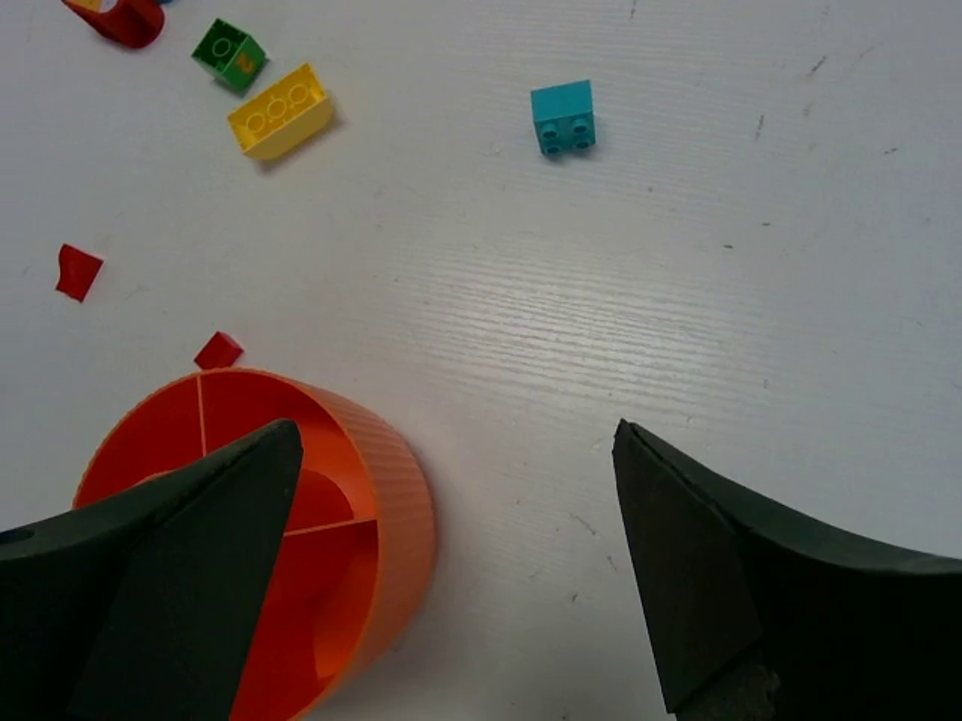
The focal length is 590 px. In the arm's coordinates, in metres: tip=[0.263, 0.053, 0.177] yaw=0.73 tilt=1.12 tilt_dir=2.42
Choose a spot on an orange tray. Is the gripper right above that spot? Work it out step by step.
Orange tray: at (355, 559)
Where the gripper would land: (542, 467)
Gap right in the image ≈ -0.082 m
Gap up in the image ≈ -0.045 m
Image right, in the arm's axes = (cos(yaw), sin(yaw)) = (cos(0.73), sin(0.73)) = (0.745, 0.667)
Image up, in the arm's axes = (-sin(yaw), cos(yaw)) = (-0.667, 0.745)
Move = gap right * image right + gap up * image up = -0.082 * (0.745, 0.667) + (-0.045) * (-0.667, 0.745) = (-0.031, -0.088) m
Goal = tip + move = (0.263, 0.053) + (-0.031, -0.088) = (0.232, -0.035) m
Length of the move = sqrt((-0.031)^2 + (-0.088)^2) = 0.093 m
Lined up (within 0.02 m)? 0.093 >= 0.02, so no
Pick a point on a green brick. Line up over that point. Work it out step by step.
Green brick: at (229, 53)
Where the gripper would land: (542, 467)
Gap right in the image ≈ -0.196 m
Gap up in the image ≈ 0.263 m
Image right, in the arm's axes = (cos(yaw), sin(yaw)) = (cos(0.73), sin(0.73)) = (0.745, 0.667)
Image up, in the arm's axes = (-sin(yaw), cos(yaw)) = (-0.667, 0.745)
Move = gap right * image right + gap up * image up = -0.196 * (0.745, 0.667) + 0.263 * (-0.667, 0.745) = (-0.321, 0.065) m
Goal = tip + move = (0.263, 0.053) + (-0.321, 0.065) = (-0.058, 0.118) m
Length of the move = sqrt((-0.321)^2 + 0.065^2) = 0.328 m
Lined up before the move (within 0.02 m)? 0.328 >= 0.02, so no
